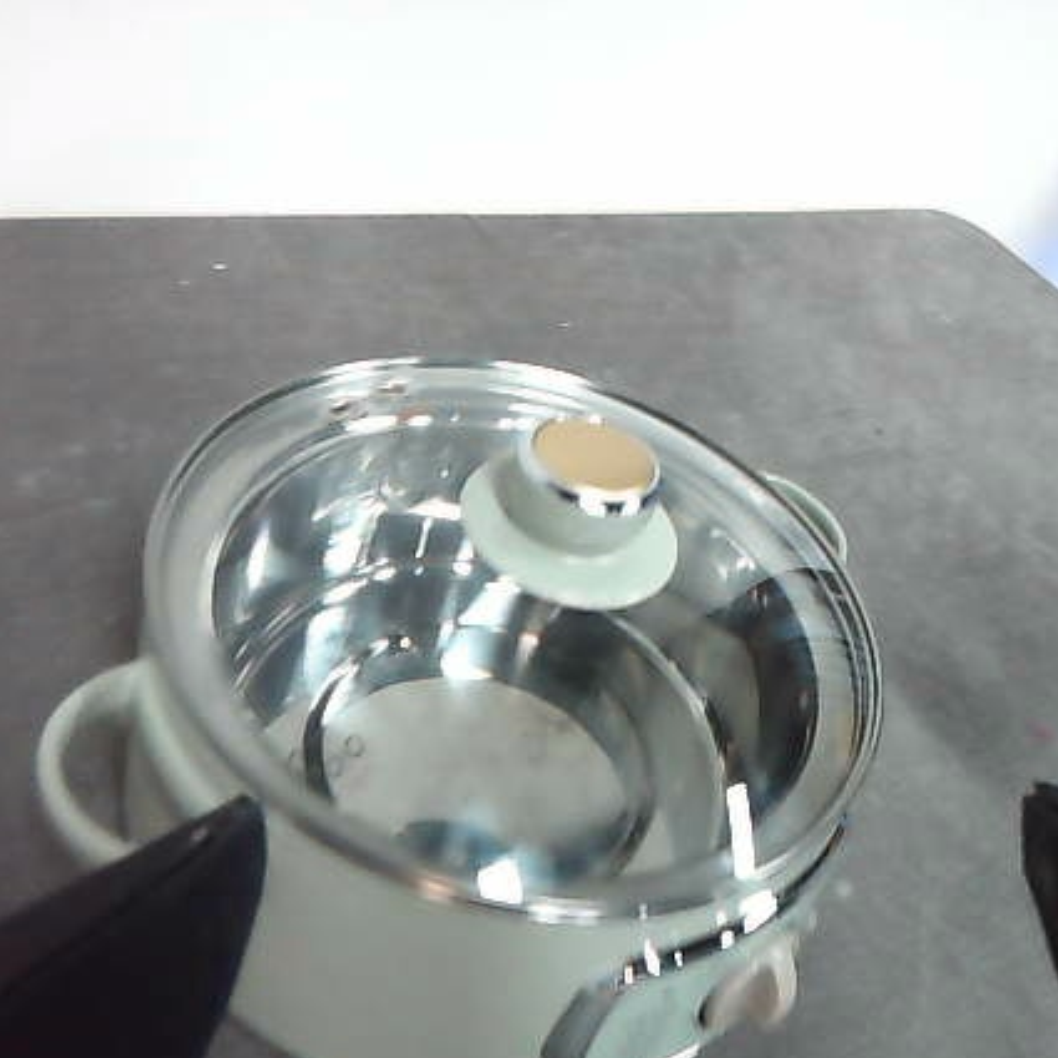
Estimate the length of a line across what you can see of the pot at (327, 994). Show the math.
Actual span ≈ 22.7 cm
Opposite edges: (142, 570), (818, 904)
Apparent span = √((818 − 142)² + (904 − 570)²) = 754 px
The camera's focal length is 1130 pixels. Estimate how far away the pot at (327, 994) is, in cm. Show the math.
Depth = focal length × actual span / apparent span = 1130 × 22.7 / 754 = 34.0 cm
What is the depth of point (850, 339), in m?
0.871
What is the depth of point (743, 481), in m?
0.457
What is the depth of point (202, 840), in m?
0.115
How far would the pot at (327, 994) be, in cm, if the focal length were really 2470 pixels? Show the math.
Depth = focal length × actual span / apparent span = 2470 × 22.7 / 754 = 74.4 cm
